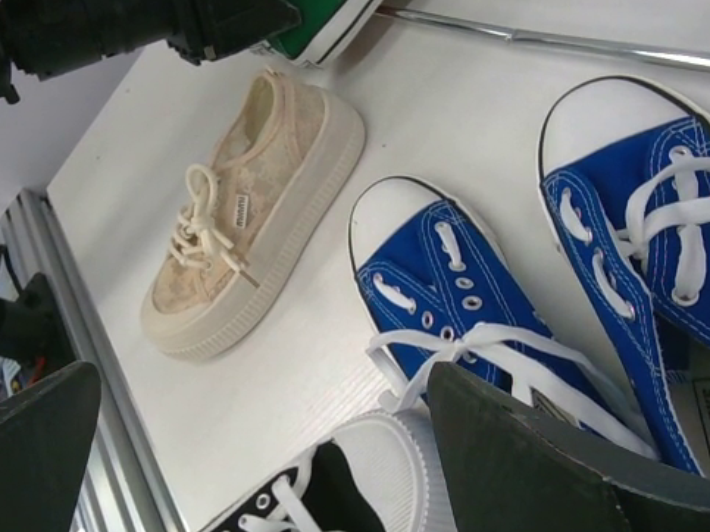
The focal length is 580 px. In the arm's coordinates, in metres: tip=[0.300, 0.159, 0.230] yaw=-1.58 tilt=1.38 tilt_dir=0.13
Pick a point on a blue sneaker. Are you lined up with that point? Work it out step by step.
Blue sneaker: at (644, 177)
Spot straight below the gripper: (509, 483)
Gap right in the picture ≈ 0.100 m
Gap up in the picture ≈ 0.127 m
Picture right, in the arm's axes = (cos(yaw), sin(yaw)) = (cos(-1.58), sin(-1.58)) = (-0.009, -1.000)
Picture up, in the arm's axes = (-sin(yaw), cos(yaw)) = (1.000, -0.009)
Move = gap right × picture right + gap up × picture up = 0.100 × (-0.009, -1.000) + 0.127 × (1.000, -0.009) = (0.126, -0.101) m
New position = tip + move = (0.300, 0.159) + (0.126, -0.101) = (0.426, 0.058) m
Length of the move = √(0.126² + (-0.101)²) = 0.161 m
Lined up (within 0.02 m)? 0.161 ≥ 0.02, so no
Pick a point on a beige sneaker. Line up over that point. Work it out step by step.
Beige sneaker: at (287, 155)
Spot straight below the gripper: (509, 483)
Gap right in the picture ≈ -0.101 m
Gap up in the picture ≈ 0.233 m
Picture right, in the arm's axes = (cos(yaw), sin(yaw)) = (cos(-1.58), sin(-1.58)) = (-0.009, -1.000)
Picture up, in the arm's axes = (-sin(yaw), cos(yaw)) = (1.000, -0.009)
Move = gap right × picture right + gap up × picture up = -0.101 × (-0.009, -1.000) + 0.233 × (1.000, -0.009) = (0.234, 0.099) m
New position = tip + move = (0.300, 0.159) + (0.234, 0.099) = (0.534, 0.258) m
Length of the move = √(0.234² + 0.099²) = 0.254 m
Lined up to begin with (within 0.02 m)? 0.254 ≥ 0.02, so no
